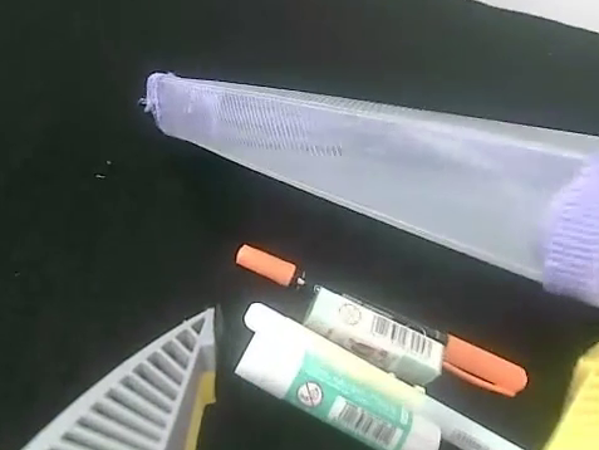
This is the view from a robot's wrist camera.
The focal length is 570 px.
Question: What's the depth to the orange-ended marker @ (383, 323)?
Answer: The range from the camera to the orange-ended marker @ (383, 323) is 0.230 m.

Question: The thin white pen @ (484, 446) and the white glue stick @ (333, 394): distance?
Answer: The 3D distance between the thin white pen @ (484, 446) and the white glue stick @ (333, 394) comes to 0.062 m.

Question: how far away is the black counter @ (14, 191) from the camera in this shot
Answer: The distance from the camera to the black counter @ (14, 191) is 0.260 m.

